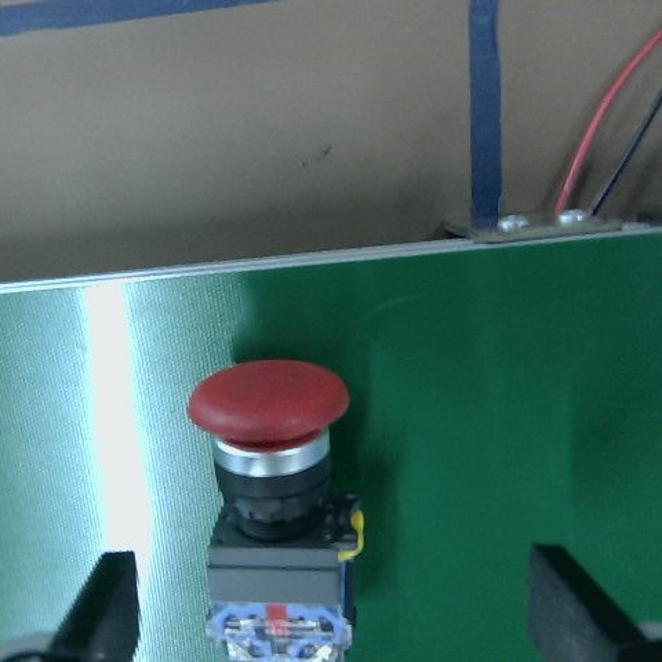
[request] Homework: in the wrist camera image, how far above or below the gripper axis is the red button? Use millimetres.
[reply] Up 41 mm
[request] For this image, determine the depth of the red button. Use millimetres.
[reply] 152 mm
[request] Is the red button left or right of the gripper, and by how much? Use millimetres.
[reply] Left 17 mm
